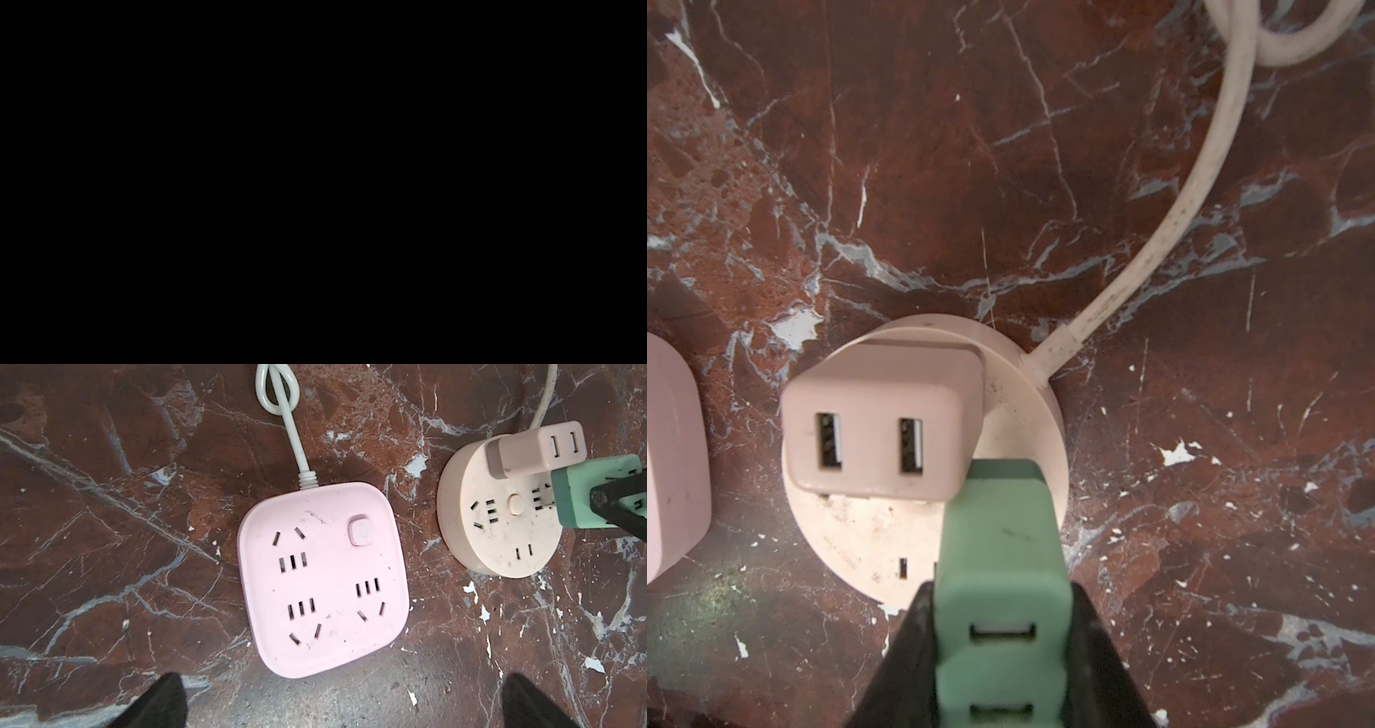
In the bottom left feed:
The side of the gripper that the green plug at x=579, y=497 is on is the right.
Measured against the claw, the pink square socket at x=324, y=579 lies left.
